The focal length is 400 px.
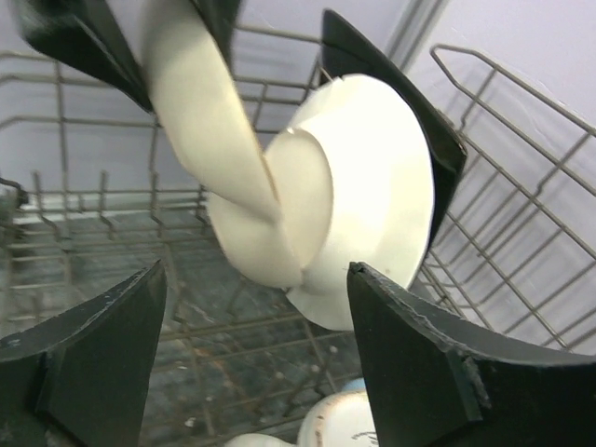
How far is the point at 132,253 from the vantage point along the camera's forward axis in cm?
39.2

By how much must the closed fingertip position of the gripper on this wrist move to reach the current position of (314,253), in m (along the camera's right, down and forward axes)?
(0.026, 0.004, 0.135)

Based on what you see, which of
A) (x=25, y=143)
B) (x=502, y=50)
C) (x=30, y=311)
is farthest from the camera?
(x=502, y=50)

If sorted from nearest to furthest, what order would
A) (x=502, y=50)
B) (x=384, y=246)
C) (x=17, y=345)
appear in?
(x=17, y=345)
(x=384, y=246)
(x=502, y=50)

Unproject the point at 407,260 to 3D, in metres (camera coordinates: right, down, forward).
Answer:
(0.068, 0.023, 0.261)

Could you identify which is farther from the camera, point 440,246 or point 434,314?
point 440,246

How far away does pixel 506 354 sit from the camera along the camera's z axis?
6.8 cm

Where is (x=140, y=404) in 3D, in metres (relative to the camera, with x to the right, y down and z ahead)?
(-0.045, 0.052, 0.111)

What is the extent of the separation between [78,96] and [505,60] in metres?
0.433

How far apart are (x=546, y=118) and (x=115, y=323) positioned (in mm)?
446

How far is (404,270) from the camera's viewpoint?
0.263 m

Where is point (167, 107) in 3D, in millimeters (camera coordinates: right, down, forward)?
(-60, -53, 181)

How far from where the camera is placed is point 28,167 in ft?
1.271

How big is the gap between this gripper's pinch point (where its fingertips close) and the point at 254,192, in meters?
0.066

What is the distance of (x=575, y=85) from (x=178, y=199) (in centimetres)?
41.4

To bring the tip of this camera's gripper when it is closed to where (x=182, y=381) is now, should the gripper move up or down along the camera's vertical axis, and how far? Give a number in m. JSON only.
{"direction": "down", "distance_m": 0.114}

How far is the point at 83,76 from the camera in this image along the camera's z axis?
34.8cm

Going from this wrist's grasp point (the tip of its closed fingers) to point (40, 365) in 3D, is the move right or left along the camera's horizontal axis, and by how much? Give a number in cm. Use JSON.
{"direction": "left", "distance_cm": 2.5}

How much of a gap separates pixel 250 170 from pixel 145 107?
0.196 ft

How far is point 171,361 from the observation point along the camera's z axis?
33.3 cm

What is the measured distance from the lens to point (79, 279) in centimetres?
35.2

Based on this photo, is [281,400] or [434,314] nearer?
[434,314]

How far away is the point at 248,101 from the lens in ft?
1.468

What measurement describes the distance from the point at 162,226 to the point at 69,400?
37.6 centimetres

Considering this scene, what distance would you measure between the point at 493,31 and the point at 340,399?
42.0 centimetres

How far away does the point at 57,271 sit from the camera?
349 millimetres

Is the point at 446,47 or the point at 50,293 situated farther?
the point at 446,47
